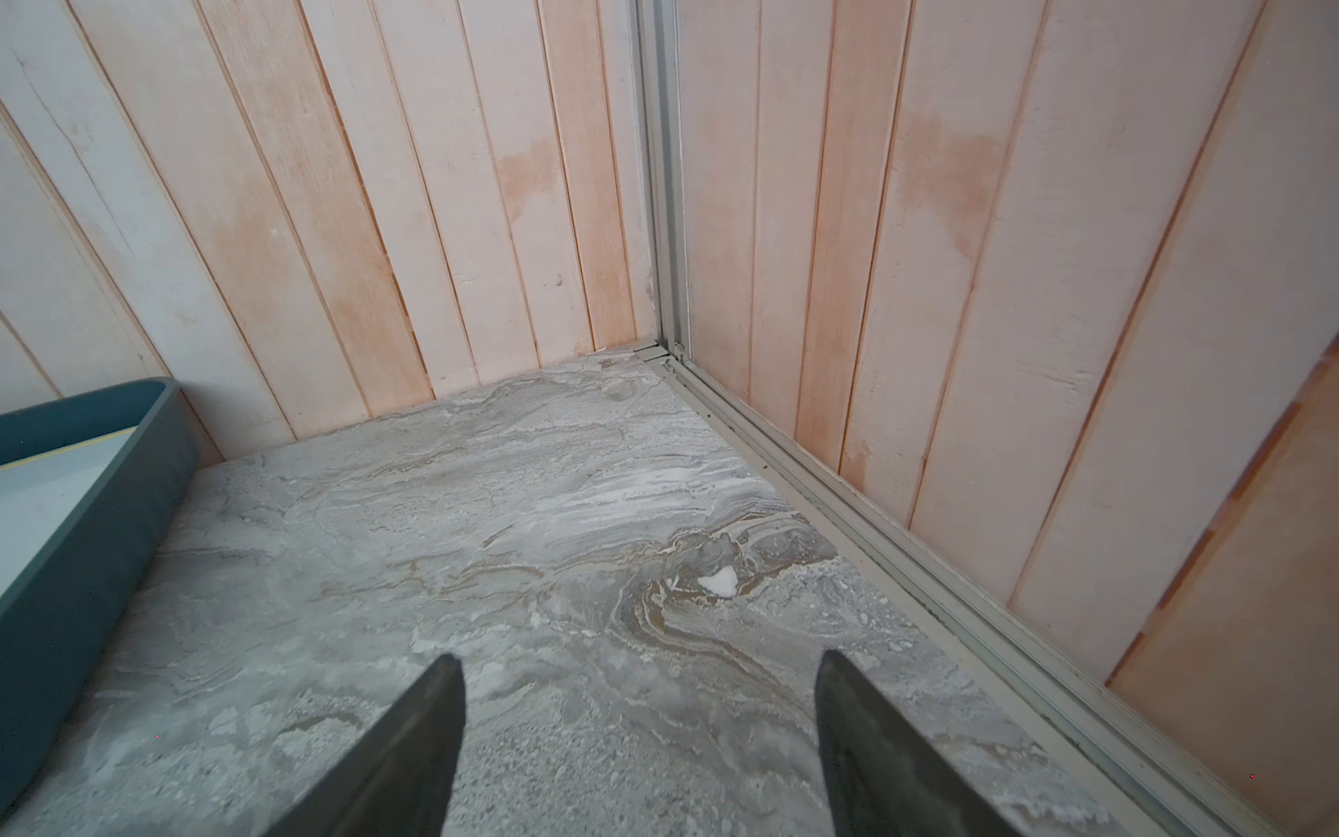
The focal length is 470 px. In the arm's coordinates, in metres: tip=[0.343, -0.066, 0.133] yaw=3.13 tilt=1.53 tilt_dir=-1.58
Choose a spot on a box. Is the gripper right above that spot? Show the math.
Box: pixel (88, 566)
Where the gripper would land: below the image
Offset right in the image ≈ -0.317 m
Offset up in the image ≈ 0.126 m
Image right, in the arm's axes = (cos(yaw), sin(yaw)) = (cos(3.13), sin(3.13)) = (-1.000, 0.012)
Image up, in the arm's axes = (-sin(yaw), cos(yaw)) = (-0.012, -1.000)
Move = offset right × image right + offset up × image up = -0.317 × (-1.000, 0.012) + 0.126 × (-0.012, -1.000) = (0.315, -0.130) m
New position = tip + move = (0.343, -0.066) + (0.315, -0.130) = (0.658, -0.196) m
Length of the move = √(0.315² + (-0.130)²) = 0.341 m
Lined up (within 0.02 m)? 0.341 ≥ 0.02, so no
